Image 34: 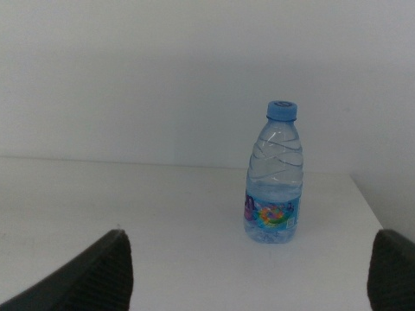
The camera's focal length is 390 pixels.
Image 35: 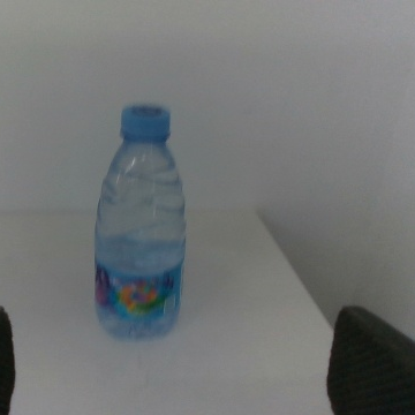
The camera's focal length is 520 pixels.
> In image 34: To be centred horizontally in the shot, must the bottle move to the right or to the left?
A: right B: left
B
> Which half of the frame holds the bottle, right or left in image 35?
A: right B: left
B
